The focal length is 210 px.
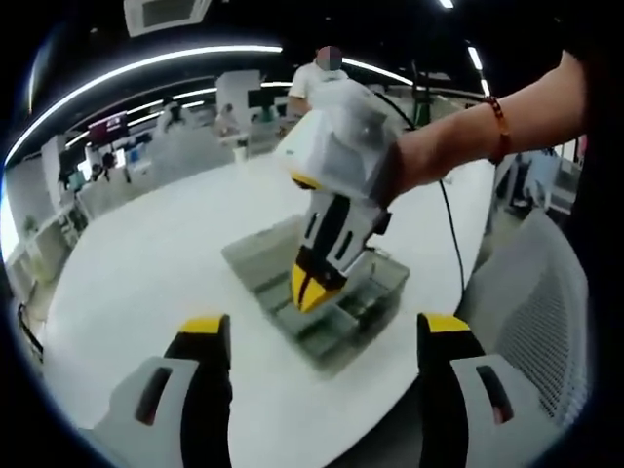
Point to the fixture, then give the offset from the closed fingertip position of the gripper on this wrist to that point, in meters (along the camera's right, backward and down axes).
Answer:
(380, 292), offset (0.070, -0.093, 0.023)

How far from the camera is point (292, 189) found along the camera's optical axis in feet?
2.05

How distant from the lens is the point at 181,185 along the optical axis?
31.59 inches

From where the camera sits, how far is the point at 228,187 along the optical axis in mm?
696

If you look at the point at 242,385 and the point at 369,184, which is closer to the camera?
the point at 369,184

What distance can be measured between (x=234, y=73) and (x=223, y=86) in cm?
38.9

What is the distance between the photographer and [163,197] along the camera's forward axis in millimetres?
694

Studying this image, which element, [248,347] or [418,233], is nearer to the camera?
[248,347]

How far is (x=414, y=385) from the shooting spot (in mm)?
159

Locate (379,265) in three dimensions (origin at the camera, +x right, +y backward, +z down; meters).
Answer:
(0.077, -0.259, 0.049)

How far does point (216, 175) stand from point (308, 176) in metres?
0.93

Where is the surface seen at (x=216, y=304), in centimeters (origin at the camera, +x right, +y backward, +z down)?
(-15.2, -26.2, 11.3)

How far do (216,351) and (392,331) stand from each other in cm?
21.3

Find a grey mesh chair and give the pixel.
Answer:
(531,312)

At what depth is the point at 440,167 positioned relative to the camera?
0.15 meters

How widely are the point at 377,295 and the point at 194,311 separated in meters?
0.26

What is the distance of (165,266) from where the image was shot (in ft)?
1.08

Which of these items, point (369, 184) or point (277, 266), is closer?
point (369, 184)

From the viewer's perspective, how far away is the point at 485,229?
0.40 m
